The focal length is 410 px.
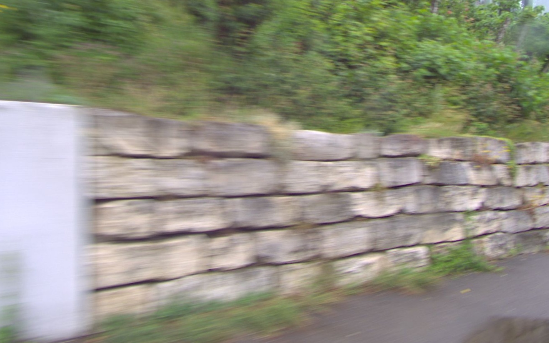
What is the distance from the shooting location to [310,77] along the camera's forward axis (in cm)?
534

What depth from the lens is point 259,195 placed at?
394cm

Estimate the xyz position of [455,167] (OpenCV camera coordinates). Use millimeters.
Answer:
(2483, -51, 5912)

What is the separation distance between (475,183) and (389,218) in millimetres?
1925

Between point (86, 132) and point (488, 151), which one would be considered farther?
point (488, 151)

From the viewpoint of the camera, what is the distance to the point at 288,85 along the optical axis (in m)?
5.24

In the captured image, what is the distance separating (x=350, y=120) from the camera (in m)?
5.87

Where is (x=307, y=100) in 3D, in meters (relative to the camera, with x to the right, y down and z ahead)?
(0.42, -0.90, 5.39)

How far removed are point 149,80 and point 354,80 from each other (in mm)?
3193

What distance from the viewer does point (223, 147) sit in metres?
3.85

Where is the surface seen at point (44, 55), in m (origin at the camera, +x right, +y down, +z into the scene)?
(-2.28, -1.11, 3.85)

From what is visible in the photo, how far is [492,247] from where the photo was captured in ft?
20.4

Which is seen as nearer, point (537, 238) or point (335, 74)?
point (335, 74)

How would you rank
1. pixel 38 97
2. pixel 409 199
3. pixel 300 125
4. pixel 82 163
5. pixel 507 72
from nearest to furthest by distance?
pixel 38 97 → pixel 82 163 → pixel 300 125 → pixel 409 199 → pixel 507 72

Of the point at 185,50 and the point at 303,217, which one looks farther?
the point at 185,50

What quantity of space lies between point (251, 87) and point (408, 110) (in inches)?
123

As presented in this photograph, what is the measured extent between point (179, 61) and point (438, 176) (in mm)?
3630

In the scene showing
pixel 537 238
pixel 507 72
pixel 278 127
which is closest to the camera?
pixel 278 127

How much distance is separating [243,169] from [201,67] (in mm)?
1594

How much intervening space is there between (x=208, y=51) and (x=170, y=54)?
1.69 feet

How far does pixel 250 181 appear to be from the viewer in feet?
12.9

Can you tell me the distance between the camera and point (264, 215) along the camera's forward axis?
13.0ft

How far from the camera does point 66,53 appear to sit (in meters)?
3.84
